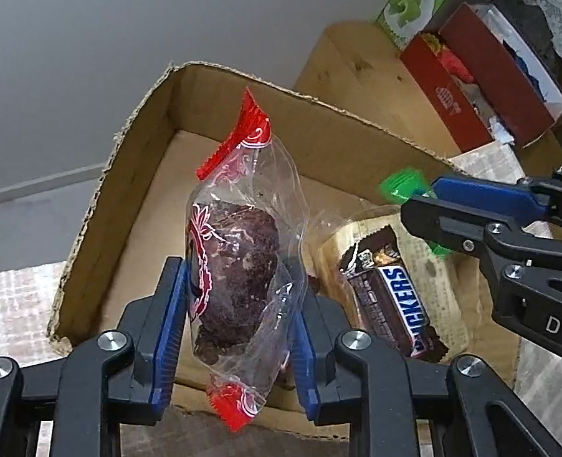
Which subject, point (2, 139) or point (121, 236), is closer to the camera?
point (121, 236)

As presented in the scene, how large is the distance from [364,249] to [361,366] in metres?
0.126

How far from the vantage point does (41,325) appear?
0.180m

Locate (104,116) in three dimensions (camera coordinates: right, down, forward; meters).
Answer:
(-0.357, -0.220, 0.694)

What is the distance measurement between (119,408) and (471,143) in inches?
30.73

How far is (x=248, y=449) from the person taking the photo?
7.80 inches

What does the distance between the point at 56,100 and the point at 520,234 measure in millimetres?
709

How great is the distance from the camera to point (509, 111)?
661 mm

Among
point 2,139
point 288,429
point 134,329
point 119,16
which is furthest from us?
point 2,139

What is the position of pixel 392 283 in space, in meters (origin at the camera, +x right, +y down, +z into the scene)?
(0.057, 0.029, 0.190)

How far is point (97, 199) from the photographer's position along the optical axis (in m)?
0.152

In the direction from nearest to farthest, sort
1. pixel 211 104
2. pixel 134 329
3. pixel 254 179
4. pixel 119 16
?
pixel 134 329
pixel 254 179
pixel 211 104
pixel 119 16

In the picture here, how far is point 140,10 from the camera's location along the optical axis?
19.27 inches

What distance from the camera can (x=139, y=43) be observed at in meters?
0.556

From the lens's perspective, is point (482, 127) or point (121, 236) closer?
point (121, 236)

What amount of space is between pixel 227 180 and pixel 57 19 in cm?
51.6

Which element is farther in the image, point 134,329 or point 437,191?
point 437,191

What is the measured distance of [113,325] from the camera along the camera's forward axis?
0.623 feet

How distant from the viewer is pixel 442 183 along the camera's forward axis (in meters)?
0.177

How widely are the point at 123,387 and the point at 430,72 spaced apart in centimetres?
80.7

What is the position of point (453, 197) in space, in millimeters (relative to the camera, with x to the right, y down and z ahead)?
(84, -12, 174)

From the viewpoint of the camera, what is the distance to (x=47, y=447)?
15.7cm

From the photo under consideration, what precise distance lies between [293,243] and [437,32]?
805 mm
